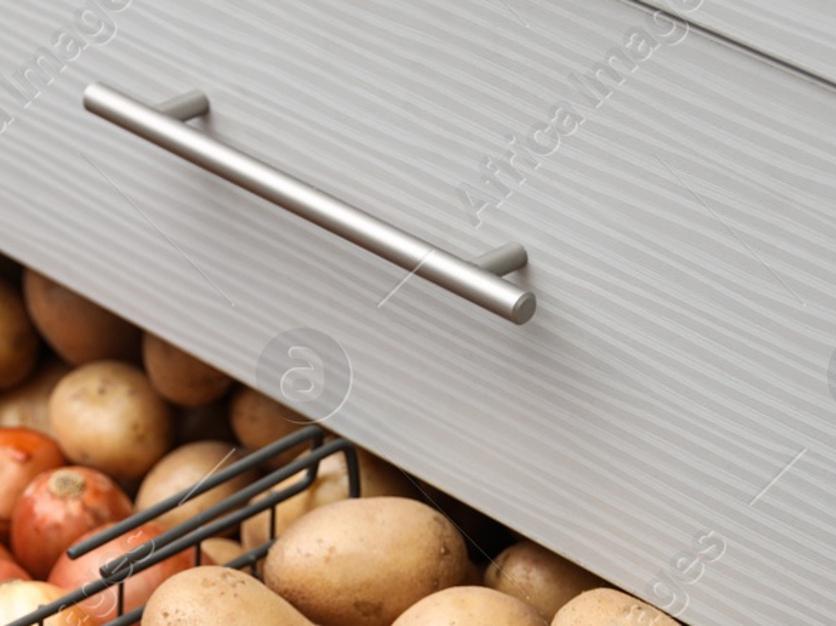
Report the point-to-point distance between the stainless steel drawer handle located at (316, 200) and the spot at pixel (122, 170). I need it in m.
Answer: 0.15
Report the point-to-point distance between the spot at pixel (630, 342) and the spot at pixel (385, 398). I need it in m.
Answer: 0.14
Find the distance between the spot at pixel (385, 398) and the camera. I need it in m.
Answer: 1.65
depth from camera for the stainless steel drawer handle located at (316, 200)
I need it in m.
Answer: 1.59
